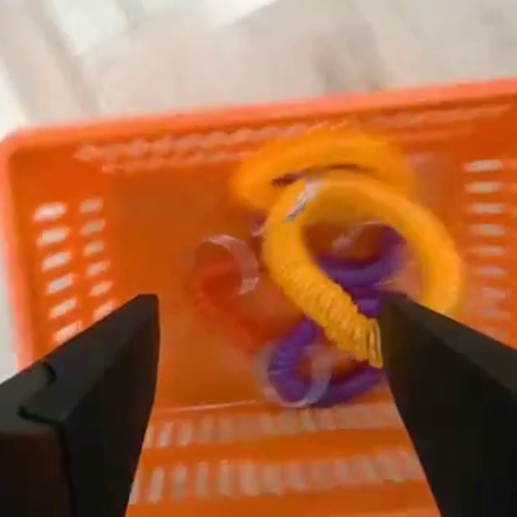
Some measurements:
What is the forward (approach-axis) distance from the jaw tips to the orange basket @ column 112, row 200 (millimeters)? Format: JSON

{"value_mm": 81}

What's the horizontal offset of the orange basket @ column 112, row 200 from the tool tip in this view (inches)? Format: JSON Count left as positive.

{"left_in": 2.1}

